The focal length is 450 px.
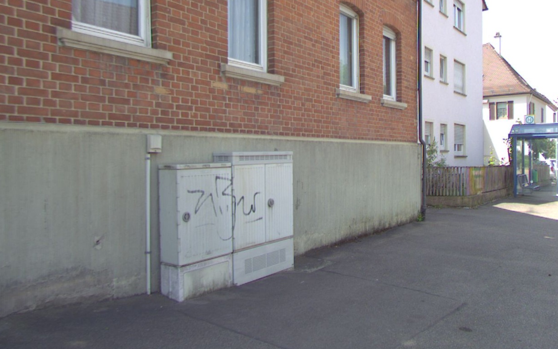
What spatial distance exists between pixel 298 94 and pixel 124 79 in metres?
2.91

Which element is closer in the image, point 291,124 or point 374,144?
point 291,124

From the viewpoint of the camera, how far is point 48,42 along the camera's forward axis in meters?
3.94

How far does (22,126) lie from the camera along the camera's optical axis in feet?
12.2

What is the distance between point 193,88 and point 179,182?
1.20 meters

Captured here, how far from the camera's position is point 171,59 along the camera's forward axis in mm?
4916

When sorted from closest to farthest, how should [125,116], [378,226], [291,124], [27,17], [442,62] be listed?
[27,17] → [125,116] → [291,124] → [378,226] → [442,62]

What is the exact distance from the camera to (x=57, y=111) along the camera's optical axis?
4.01 metres

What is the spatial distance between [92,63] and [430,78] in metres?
14.3

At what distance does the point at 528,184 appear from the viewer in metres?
18.3

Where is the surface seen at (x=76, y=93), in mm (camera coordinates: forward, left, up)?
(4137, 1825, 705)

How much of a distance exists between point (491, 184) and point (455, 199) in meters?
2.95

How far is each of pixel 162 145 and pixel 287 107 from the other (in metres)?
2.29

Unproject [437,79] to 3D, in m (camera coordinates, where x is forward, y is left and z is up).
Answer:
(16.87, -6.04, 3.48)

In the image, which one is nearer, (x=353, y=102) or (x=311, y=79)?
(x=311, y=79)

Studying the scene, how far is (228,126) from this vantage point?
5.62 meters

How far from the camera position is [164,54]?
4726 mm

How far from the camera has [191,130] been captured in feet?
16.8

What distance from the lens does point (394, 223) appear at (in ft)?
30.2

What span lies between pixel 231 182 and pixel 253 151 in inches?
25.1

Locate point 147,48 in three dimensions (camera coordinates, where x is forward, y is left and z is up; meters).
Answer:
(4.61, 1.33, 1.23)

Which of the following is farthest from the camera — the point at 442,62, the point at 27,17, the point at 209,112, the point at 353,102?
the point at 442,62
